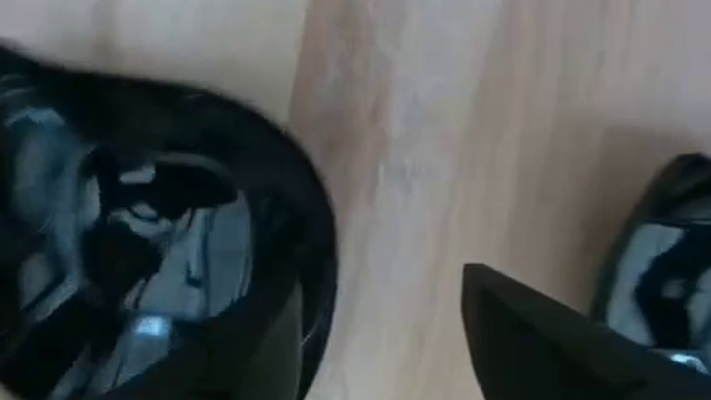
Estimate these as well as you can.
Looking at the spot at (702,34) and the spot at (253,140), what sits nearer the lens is the spot at (253,140).
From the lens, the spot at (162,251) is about 0.110 metres away.
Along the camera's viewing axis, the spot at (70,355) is 0.112 metres out.
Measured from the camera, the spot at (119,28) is 0.117 metres away.
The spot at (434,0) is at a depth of 0.126 metres.
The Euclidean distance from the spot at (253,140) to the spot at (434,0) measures 0.055 metres.
